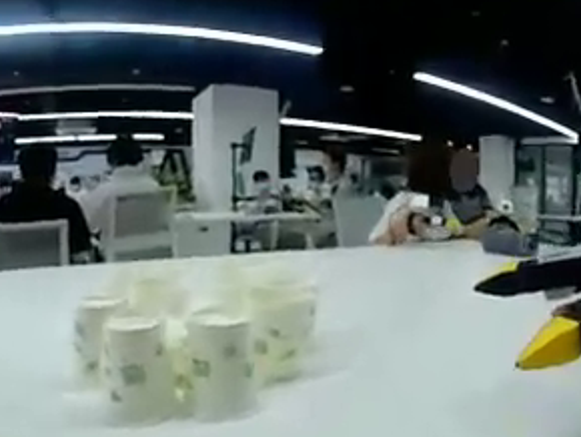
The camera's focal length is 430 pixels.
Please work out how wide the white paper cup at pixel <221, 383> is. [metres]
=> 0.053 m
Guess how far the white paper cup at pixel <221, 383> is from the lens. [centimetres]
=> 34.0 cm
